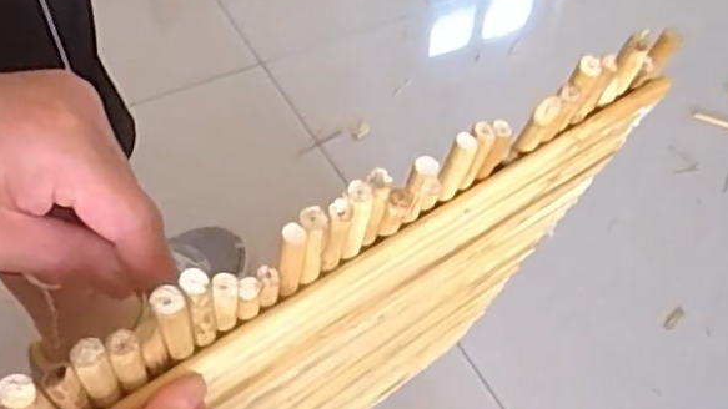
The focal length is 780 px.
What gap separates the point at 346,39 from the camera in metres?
1.111

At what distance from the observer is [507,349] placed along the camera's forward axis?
767 mm

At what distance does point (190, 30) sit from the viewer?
7.864ft

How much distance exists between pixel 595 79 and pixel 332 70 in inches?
30.85

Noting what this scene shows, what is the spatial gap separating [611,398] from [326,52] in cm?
61.3

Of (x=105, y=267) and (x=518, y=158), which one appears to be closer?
(x=105, y=267)

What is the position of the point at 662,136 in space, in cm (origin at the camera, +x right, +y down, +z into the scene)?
(38.1, -8.7, 99.1)

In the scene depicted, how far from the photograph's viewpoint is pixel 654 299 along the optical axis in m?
0.833

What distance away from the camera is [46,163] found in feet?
0.859

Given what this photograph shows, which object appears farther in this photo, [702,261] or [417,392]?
[702,261]

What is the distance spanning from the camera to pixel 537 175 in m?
0.366

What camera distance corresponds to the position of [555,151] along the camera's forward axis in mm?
360

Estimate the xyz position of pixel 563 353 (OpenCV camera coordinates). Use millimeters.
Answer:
(203, 152, 779)

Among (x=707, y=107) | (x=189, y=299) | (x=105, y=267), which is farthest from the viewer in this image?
(x=707, y=107)

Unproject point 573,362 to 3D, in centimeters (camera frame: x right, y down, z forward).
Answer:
(21.3, 16.0, 77.6)

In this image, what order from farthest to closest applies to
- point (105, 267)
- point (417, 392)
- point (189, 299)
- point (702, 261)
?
point (702, 261) > point (417, 392) > point (105, 267) > point (189, 299)

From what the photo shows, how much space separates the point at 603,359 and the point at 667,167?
0.307m

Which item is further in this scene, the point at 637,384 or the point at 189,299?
the point at 637,384

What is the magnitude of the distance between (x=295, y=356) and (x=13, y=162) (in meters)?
0.151

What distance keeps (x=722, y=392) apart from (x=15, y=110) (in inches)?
28.94

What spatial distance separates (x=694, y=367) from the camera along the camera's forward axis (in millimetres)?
788

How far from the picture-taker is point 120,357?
251mm

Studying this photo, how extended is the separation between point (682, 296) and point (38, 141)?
74.8cm
